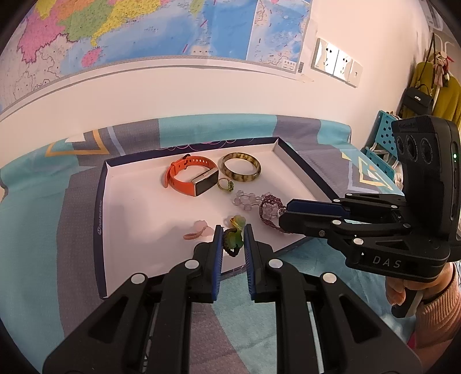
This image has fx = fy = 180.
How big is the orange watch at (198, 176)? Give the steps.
Actual size: about 6.8 cm
Opposite edges: (168, 167), (217, 182)
Size in the image = sqrt((217 - 168)^2 + (182 - 167)^2) = 51 px
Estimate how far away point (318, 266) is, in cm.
17.3
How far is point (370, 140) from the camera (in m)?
0.695
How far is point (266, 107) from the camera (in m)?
0.364
